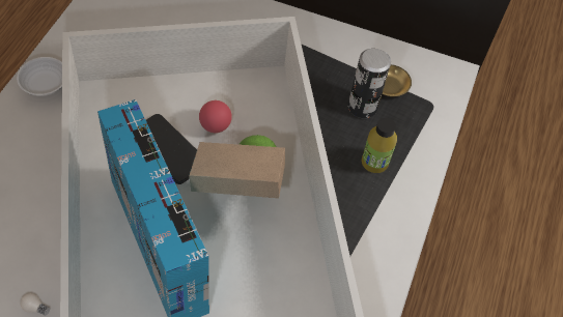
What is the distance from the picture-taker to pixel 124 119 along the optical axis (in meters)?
1.07

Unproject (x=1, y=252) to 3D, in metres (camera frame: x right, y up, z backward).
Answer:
(-0.436, -0.146, -1.154)

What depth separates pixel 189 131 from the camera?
1.31 metres

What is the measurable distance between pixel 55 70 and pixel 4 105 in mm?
110

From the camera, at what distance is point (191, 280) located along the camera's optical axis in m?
1.00

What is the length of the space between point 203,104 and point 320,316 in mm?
442

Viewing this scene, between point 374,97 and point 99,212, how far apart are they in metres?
0.50

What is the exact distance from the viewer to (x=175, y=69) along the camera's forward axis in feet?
4.49

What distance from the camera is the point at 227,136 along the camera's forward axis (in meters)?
1.31

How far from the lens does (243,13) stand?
1482 millimetres

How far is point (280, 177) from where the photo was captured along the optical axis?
3.742 feet

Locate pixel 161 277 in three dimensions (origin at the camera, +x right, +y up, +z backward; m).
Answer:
(-0.164, -0.161, -1.017)

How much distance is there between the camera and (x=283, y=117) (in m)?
1.34

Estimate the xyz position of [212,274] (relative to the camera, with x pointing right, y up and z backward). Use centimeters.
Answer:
(-10.7, -17.8, -115.9)

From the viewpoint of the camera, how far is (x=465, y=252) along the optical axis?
1.97 m
